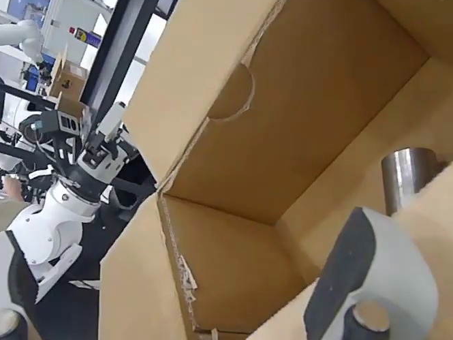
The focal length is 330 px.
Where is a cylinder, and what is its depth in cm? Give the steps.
Position in the image: (408, 170)
Edges: (383, 191), (430, 149)
Span in pixels = √((430 − 383)² + (191 − 149)²) = 63 px
Real span ≈ 4.4 cm
Depth = focal length × real span / span in pixels = 330 × 4.4 / 63 = 23.0 cm
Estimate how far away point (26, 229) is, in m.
0.495
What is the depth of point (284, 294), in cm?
30.6
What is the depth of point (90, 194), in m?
0.490
